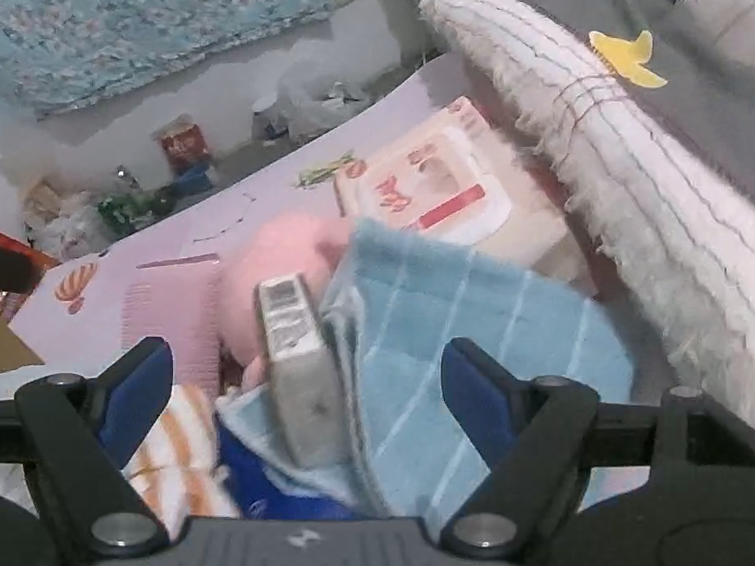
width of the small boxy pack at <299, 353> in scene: 2.5 centimeters
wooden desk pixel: Not in frame
